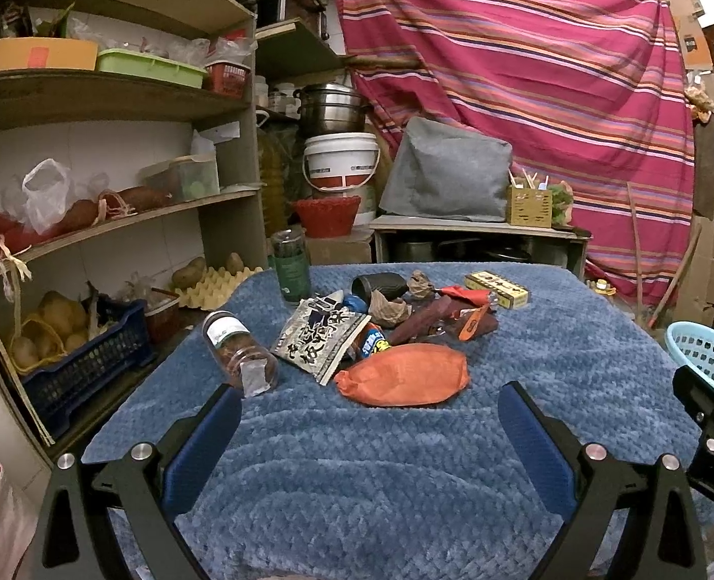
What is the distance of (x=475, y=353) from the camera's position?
361 millimetres

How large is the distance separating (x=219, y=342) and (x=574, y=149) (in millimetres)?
1512

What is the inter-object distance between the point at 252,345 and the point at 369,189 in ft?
3.268

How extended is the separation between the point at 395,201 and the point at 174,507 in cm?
121.1

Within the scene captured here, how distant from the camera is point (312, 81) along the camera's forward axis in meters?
1.237

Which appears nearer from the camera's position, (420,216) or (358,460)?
(358,460)

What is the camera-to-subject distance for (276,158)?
1.102 m

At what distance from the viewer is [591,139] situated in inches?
39.97

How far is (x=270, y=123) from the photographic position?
1.142 m

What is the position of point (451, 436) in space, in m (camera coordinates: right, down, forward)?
(0.080, 0.125, 0.238)

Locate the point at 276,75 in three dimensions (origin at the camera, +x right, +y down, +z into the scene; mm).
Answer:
(-383, -995, 1177)

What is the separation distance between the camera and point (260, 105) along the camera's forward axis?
3.128 feet

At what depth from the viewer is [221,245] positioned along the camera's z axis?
1.018 m

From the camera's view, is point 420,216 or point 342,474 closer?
point 342,474

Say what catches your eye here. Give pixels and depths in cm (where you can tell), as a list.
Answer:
- clear jar (238, 351)
- yellow box (497, 286): 50.6 cm
- orange pouch (403, 375): 29.0 cm
- blue-covered desk (368, 473): 20.9 cm
- black-and-white snack packet (320, 339): 34.7 cm

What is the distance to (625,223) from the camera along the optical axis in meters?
1.105

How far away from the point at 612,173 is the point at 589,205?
22.4cm

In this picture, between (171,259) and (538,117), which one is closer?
(171,259)
